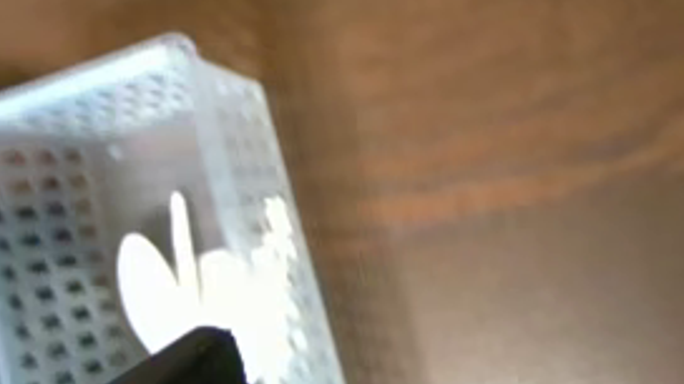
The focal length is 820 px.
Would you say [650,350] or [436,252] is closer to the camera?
[650,350]

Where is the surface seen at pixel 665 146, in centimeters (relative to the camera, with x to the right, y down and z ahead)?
(15.8, -2.1, 38.0)

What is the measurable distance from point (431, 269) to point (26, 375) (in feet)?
0.608

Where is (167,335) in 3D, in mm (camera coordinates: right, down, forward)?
(-86, 72, 456)

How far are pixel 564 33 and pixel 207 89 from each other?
17.3 cm

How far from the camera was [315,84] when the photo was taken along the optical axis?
17.36 inches

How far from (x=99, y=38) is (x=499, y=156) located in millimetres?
235

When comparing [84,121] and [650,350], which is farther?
[84,121]

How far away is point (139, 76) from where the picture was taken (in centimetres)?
38.0

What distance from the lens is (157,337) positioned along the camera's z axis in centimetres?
45.8

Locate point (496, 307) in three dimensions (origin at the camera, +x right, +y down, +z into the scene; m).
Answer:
(0.078, 0.058, 0.412)

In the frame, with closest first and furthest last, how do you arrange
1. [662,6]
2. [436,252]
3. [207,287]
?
[662,6]
[436,252]
[207,287]

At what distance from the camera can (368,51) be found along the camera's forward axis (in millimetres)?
430

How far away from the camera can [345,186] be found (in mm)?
437

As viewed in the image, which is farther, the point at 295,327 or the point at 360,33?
the point at 360,33

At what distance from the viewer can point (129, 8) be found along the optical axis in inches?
18.77

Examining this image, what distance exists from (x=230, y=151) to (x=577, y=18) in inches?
7.04

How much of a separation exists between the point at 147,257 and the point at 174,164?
0.050 metres

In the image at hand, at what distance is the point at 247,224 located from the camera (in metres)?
0.376

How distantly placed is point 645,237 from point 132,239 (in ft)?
0.862

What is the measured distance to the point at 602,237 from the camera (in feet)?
1.289

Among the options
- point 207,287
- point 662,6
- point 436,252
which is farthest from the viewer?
point 207,287

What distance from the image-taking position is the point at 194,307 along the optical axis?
1.483 feet
